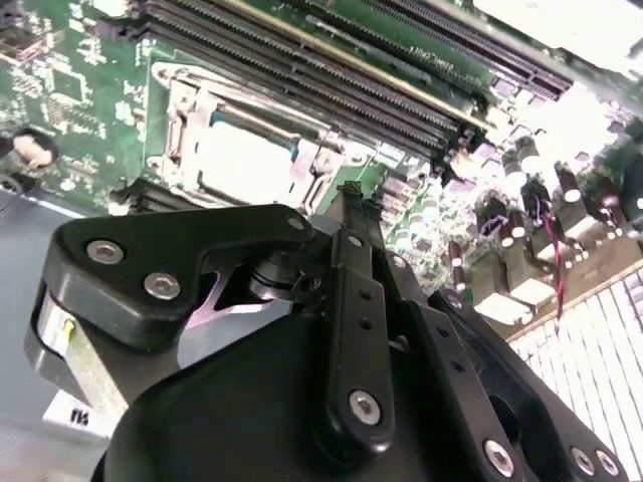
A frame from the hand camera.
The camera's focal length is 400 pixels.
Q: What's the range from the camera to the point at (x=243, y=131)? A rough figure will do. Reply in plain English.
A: The range from the camera to the point at (x=243, y=131) is 7 inches.
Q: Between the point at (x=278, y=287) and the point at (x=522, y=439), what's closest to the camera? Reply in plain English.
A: Of the two, the point at (x=278, y=287) and the point at (x=522, y=439), the one nearest the camera is the point at (x=522, y=439).
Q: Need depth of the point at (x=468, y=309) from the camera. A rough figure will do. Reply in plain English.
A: Along the camera's viewing axis, the point at (x=468, y=309) is 5 inches out.
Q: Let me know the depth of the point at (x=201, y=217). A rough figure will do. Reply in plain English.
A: From the lens, the point at (x=201, y=217) is about 4 inches away.
